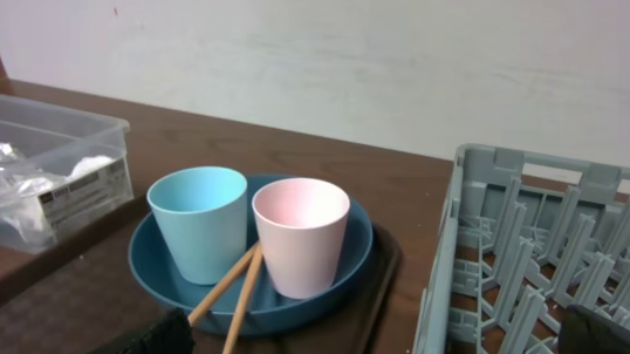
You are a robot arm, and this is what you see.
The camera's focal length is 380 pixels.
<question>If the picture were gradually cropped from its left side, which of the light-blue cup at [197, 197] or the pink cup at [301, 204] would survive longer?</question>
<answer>The pink cup.</answer>
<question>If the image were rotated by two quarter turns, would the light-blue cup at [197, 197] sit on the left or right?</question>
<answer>Right.</answer>
